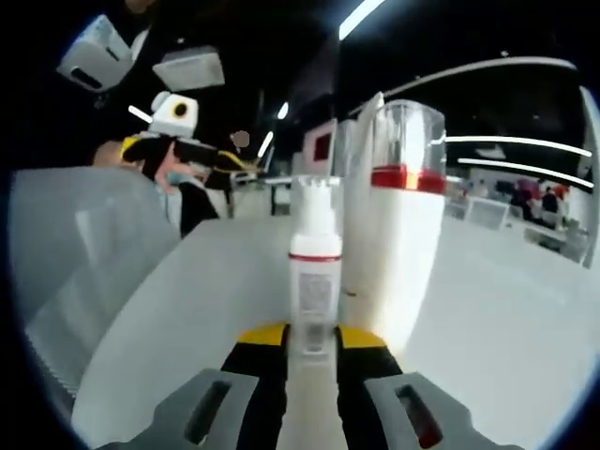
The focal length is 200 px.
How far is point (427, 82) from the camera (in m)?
2.074
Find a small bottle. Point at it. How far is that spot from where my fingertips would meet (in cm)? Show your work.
Where the fingertips would meet: pixel (329, 316), depth ≈ 12.8 cm
Small bottle: pixel (315, 248), depth ≈ 9.5 cm
Ahead = object depth − fingertip depth = 9.5 − 12.8 = -3.3 cm
Right of the fingertips ≈ -1.0 cm
Down from the fingertips ≈ -4.9 cm
Straight-line distance = √(ahead² + right² + down²) = √((-3.3)² + (-1.0)² + (-4.9)²) = 6.0 cm
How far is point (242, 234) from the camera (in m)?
0.435
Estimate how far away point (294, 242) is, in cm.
9.8
